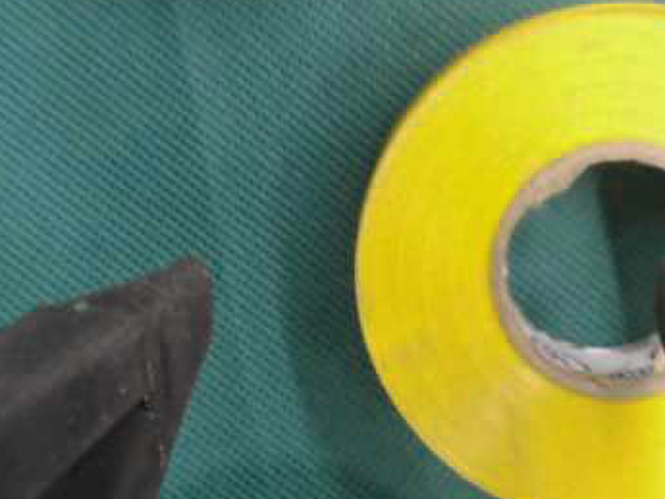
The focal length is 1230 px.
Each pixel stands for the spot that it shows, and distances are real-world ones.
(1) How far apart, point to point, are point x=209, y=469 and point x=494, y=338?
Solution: 0.057 m
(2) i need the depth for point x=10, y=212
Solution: 0.195 m
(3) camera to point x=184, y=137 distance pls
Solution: 0.192 m
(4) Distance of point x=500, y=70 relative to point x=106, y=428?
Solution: 0.076 m
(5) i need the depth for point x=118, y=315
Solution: 0.136 m
